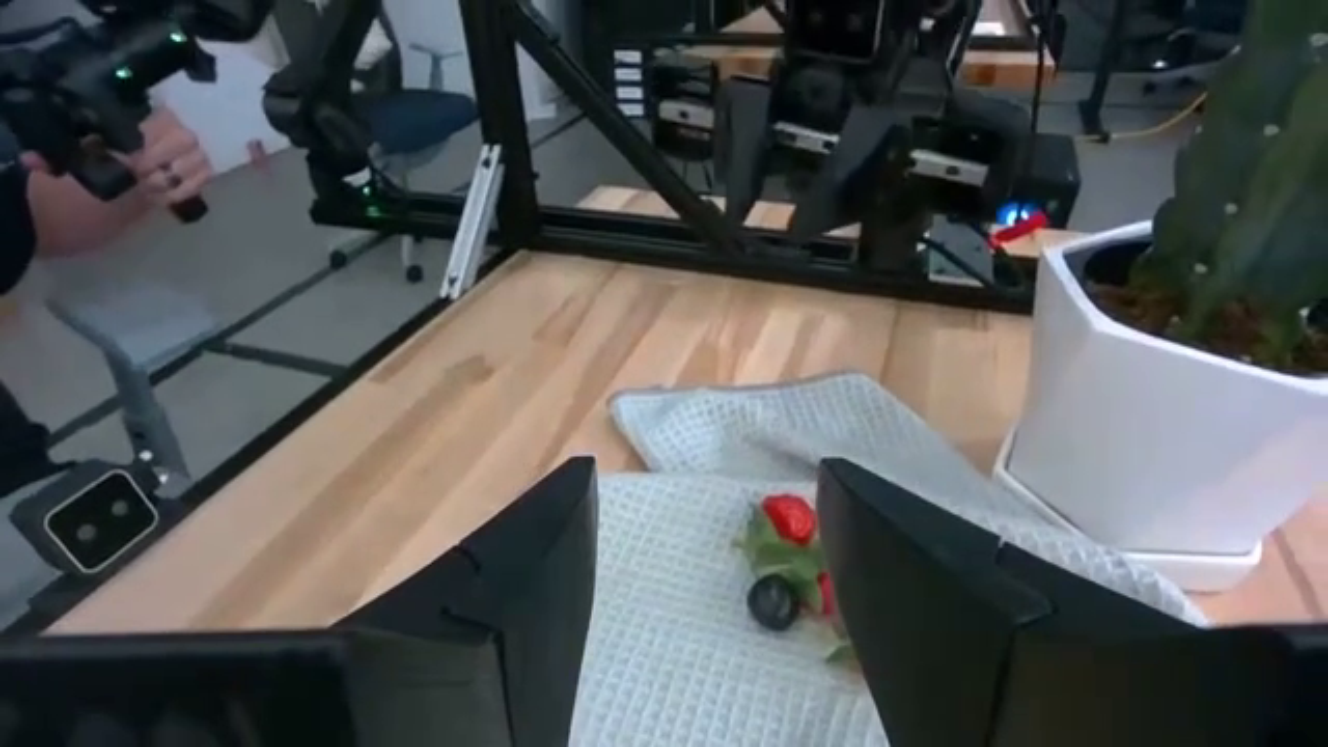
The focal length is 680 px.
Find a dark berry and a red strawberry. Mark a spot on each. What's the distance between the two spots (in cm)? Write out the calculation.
Dark berry: pixel (772, 598), depth ≈ 31.6 cm
Red strawberry: pixel (791, 515), depth ≈ 33.8 cm
Gap in the image plane ≈ 3.7 cm
Depth gap = 33.8 - 31.6 = 2.2 cm
Total distance = sqrt(gap in the image plane^2 + depth gap^2) = sqrt(3.7^2 + 2.2^2) = 4.3 cm
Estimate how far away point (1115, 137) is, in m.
3.337
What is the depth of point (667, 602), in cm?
33.4
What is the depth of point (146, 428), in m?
0.853
